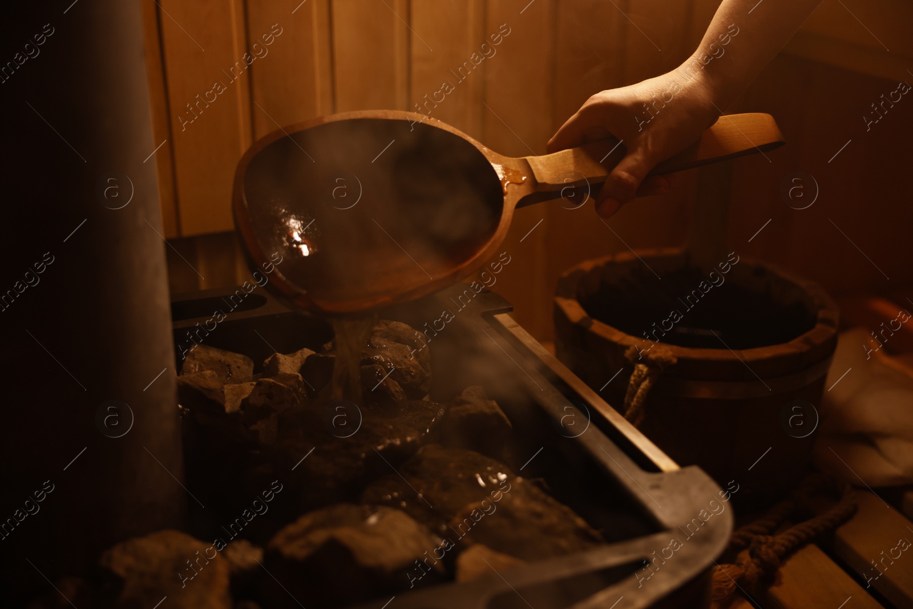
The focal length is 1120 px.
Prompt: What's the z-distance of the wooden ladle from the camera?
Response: around 0.783 meters

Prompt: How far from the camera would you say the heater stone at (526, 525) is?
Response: around 0.644 meters

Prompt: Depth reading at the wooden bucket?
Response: around 0.906 meters

